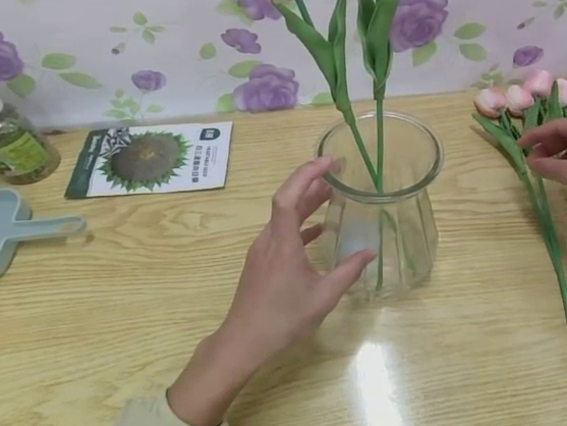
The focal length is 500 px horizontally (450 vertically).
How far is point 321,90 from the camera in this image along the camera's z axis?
0.625 m

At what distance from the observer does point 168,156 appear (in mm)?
601

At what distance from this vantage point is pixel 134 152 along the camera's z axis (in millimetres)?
612

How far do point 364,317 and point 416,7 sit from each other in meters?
0.369

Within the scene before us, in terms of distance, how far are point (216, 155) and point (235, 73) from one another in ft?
0.360

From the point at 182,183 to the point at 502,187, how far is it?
356 millimetres

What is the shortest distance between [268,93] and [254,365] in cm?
38.5

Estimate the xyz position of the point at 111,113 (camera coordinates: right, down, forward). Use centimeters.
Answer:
(-20.4, -13.4, 63.9)

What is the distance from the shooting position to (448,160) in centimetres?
55.4

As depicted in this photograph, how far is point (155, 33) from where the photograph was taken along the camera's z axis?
54.2cm

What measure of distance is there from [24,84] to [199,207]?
24.6 centimetres

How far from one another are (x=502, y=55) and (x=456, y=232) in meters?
0.266

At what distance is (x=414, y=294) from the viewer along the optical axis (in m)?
0.473

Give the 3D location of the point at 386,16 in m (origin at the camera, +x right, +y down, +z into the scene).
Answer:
(0.069, -0.147, 0.322)

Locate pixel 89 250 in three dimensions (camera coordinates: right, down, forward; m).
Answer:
(-0.194, 0.041, 0.557)

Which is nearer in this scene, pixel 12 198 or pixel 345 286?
pixel 345 286

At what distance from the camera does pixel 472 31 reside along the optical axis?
0.546m

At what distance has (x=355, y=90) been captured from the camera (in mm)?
658

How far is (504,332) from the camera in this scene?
0.436m
